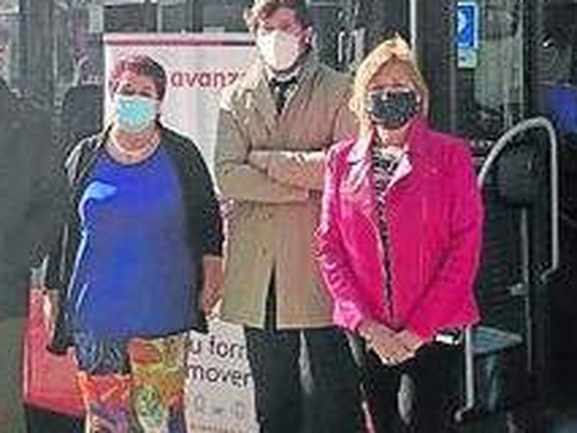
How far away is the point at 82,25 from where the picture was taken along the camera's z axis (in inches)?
259

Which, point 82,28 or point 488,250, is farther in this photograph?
point 82,28

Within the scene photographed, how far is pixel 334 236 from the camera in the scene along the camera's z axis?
461 centimetres

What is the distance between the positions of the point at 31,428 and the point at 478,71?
11.3 ft

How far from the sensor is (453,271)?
175 inches

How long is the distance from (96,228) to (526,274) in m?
1.59

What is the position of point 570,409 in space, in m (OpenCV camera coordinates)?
(1.15, 0.79, 6.20)

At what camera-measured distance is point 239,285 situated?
5210 mm

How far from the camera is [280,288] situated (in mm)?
5107

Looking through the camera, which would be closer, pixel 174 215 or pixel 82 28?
pixel 174 215

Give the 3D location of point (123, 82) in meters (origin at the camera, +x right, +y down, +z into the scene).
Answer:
(-0.56, -0.46, 5.18)

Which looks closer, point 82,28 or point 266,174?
point 266,174

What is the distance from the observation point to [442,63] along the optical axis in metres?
5.31

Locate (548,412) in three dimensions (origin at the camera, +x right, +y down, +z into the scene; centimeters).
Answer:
(101, 76, 587)

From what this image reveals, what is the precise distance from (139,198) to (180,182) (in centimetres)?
15

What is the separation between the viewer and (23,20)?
22.3 feet

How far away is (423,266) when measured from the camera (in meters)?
4.44

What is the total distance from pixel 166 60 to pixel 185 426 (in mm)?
1450

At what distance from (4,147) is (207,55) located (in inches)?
40.4

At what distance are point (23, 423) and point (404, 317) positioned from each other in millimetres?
1648

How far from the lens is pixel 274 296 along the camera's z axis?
16.8ft
